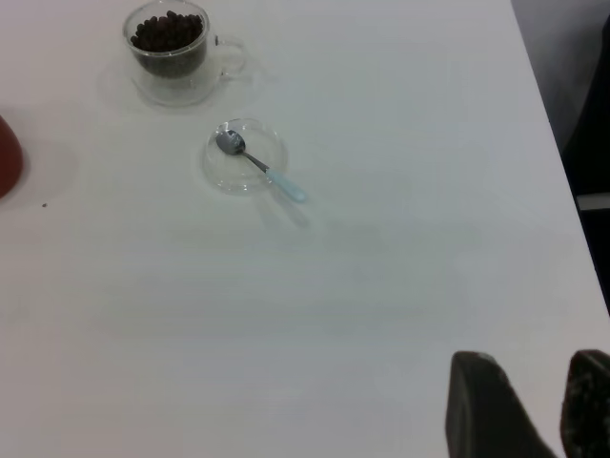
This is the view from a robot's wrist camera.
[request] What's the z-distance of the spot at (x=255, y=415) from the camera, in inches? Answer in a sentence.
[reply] By my estimate, the spot at (x=255, y=415) is 17.8 in from the camera.
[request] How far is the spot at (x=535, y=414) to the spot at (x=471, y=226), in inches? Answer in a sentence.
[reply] The distance from the spot at (x=535, y=414) to the spot at (x=471, y=226) is 6.8 in.
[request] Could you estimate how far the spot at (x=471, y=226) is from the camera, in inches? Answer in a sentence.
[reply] The distance between the lens and the spot at (x=471, y=226) is 21.3 in.
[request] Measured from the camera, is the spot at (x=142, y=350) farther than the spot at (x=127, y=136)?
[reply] No
